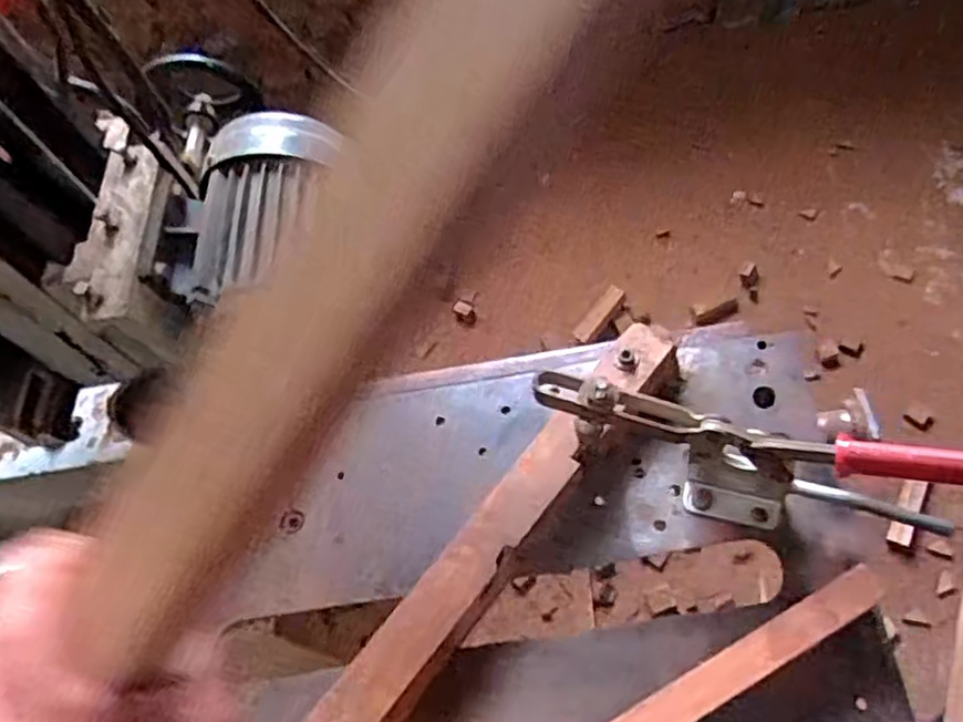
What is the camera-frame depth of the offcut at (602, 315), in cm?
162.4
